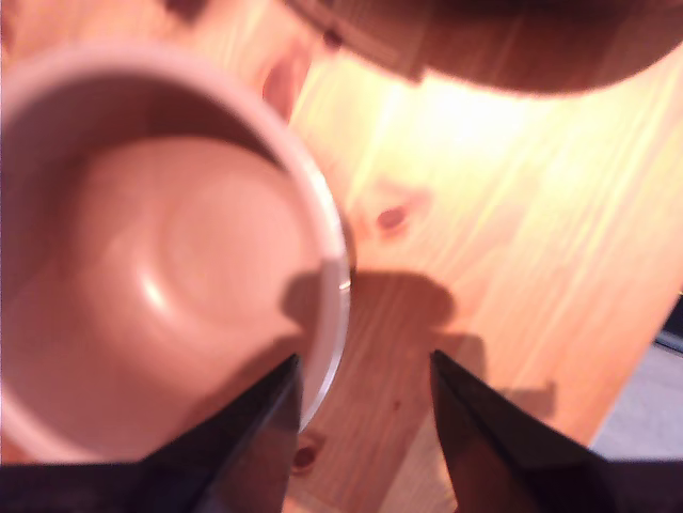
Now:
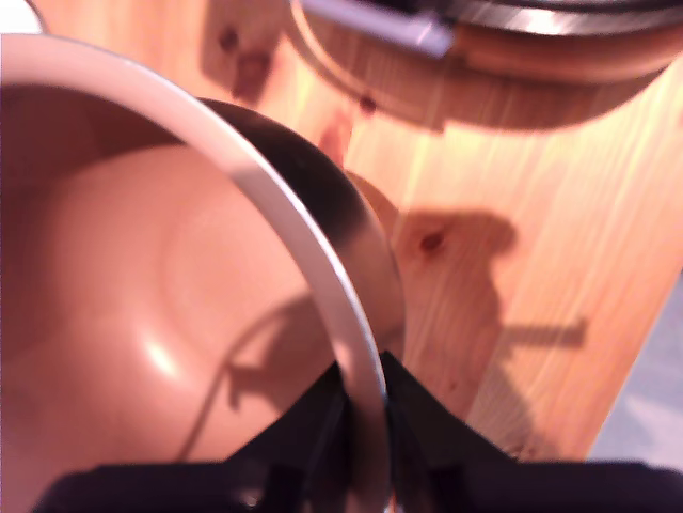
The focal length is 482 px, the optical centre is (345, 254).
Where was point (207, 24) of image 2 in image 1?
out of view
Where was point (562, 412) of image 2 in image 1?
hidden
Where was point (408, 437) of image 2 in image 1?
on the gripper
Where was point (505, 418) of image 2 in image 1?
hidden
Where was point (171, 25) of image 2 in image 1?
out of view
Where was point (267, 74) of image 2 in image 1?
out of view
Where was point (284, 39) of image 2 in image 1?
out of view
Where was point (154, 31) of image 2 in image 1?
out of view
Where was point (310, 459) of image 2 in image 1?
on the gripper
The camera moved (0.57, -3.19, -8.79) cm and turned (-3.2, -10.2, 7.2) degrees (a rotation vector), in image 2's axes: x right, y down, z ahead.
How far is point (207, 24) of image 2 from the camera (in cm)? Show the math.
Same point in image 1: out of view, so can't triangulate
Estimated depth ≈ 32.0 cm
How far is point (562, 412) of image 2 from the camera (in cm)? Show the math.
Same point in image 1: hidden, so can't triangulate
Estimated depth ≈ 32.7 cm
